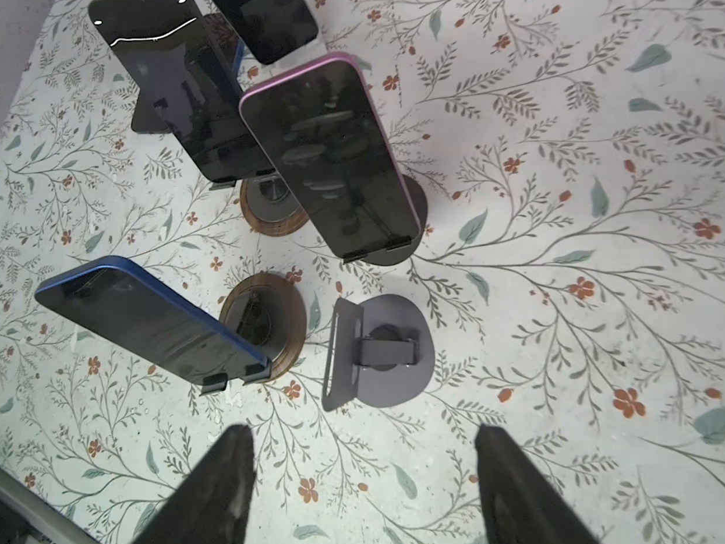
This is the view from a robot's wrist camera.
Reading the photo row by row from the bottom, which of the blue phone seen at (148, 319) or the pink phone seen at (331, 158) would you reach first? the blue phone
Which side of the pink phone seen at (331, 158), left or right, should a spoon go if it must sit between the pink phone seen at (331, 158) and the blue phone seen at (148, 319) in the picture? left
If the blue phone seen at (148, 319) were pushed directly toward the centre of the photo, which way would it move in the image, right or left? right
